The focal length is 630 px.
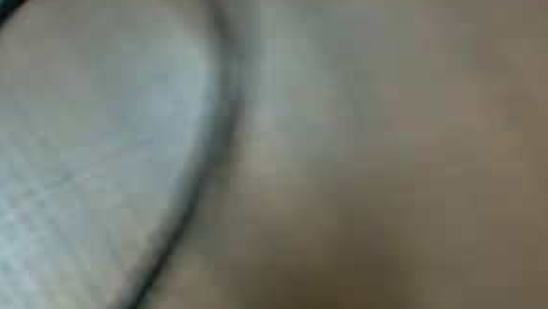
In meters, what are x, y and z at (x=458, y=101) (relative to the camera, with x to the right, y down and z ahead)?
(0.039, -0.011, 0.139)

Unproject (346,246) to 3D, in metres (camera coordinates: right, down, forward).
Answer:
(0.015, 0.020, 0.136)

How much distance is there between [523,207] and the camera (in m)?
0.138

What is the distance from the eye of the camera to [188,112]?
0.135 metres

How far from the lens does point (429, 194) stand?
13.8 cm

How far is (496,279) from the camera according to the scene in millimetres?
137

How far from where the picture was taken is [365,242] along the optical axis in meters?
0.136

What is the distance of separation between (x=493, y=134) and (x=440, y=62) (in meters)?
0.019

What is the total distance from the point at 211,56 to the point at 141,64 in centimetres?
1.5

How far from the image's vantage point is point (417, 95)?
139 millimetres

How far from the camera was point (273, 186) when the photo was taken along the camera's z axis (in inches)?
5.35

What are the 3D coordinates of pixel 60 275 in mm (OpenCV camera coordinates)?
(-47, 26, 132)

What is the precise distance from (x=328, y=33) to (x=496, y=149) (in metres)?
0.043

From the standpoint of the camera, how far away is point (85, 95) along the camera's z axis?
0.135 meters

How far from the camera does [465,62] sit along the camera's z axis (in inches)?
5.49

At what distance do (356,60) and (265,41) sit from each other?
0.020m

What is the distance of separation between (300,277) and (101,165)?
49mm
